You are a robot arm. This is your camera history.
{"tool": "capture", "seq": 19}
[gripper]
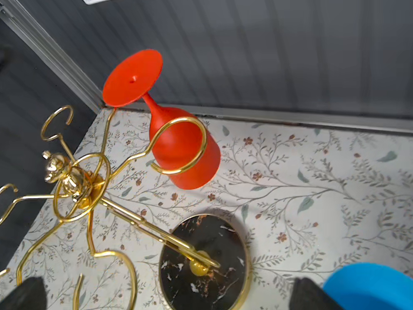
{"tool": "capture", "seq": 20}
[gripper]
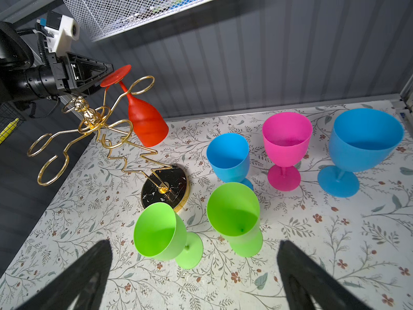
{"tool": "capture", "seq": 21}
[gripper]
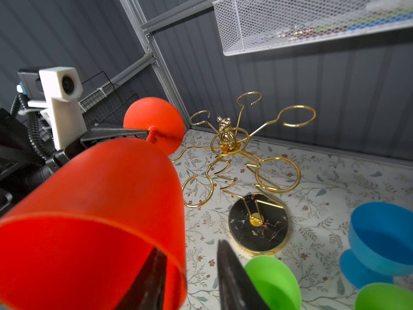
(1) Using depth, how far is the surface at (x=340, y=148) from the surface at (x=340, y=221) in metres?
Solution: Approx. 0.244 m
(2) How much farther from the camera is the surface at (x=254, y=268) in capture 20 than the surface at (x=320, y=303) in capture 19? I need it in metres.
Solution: 0.281 m
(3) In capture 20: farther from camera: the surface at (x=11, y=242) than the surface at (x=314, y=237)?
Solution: Yes
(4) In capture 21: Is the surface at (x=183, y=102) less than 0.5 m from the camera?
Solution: No
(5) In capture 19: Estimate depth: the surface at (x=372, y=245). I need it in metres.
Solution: Approx. 0.415 m
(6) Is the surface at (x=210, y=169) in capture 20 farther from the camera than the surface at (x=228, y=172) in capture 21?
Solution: No
